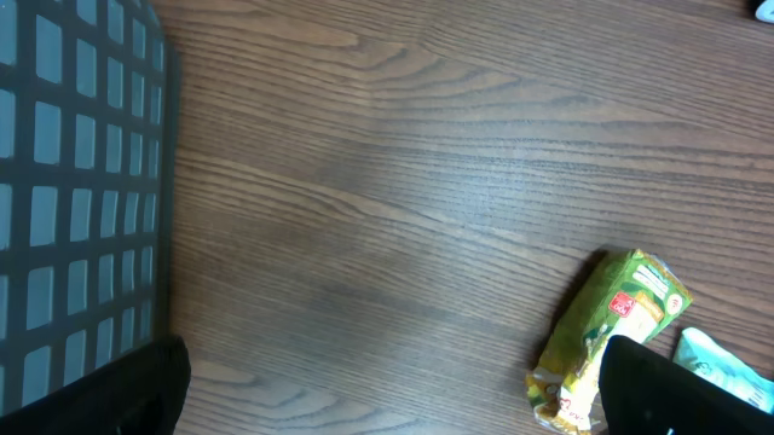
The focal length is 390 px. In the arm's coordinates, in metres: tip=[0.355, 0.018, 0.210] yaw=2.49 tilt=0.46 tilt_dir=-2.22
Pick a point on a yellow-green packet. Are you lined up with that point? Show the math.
Yellow-green packet: pixel (633, 297)
Spot straight below the gripper: (387, 261)
Gap right in the image: about 0.164 m
Gap up in the image: about -0.017 m
Image right, in the arm's axes = (cos(yaw), sin(yaw)) = (cos(2.49), sin(2.49)) = (-0.795, 0.606)
Image up, in the arm's axes = (-sin(yaw), cos(yaw)) = (-0.606, -0.795)
Move = gap right * image right + gap up * image up = 0.164 * (-0.795, 0.606) + (-0.017) * (-0.606, -0.795) = (-0.120, 0.113) m
Goal = tip + move = (0.355, 0.018) + (-0.120, 0.113) = (0.235, 0.131) m
Length of the move = sqrt((-0.120)^2 + 0.113^2) = 0.165 m
Lined up (within 0.02 m)? 0.165 >= 0.02, so no
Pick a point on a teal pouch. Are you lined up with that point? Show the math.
Teal pouch: pixel (703, 357)
Spot straight below the gripper: (387, 261)
Gap right in the image: about 0.244 m
Gap up in the image: about -0.071 m
Image right, in the arm's axes = (cos(yaw), sin(yaw)) = (cos(2.49), sin(2.49)) = (-0.795, 0.606)
Image up, in the arm's axes = (-sin(yaw), cos(yaw)) = (-0.606, -0.795)
Move = gap right * image right + gap up * image up = 0.244 * (-0.795, 0.606) + (-0.071) * (-0.606, -0.795) = (-0.151, 0.204) m
Goal = tip + move = (0.355, 0.018) + (-0.151, 0.204) = (0.204, 0.222) m
Length of the move = sqrt((-0.151)^2 + 0.204^2) = 0.254 m
Lined up (within 0.02 m)? 0.254 >= 0.02, so no
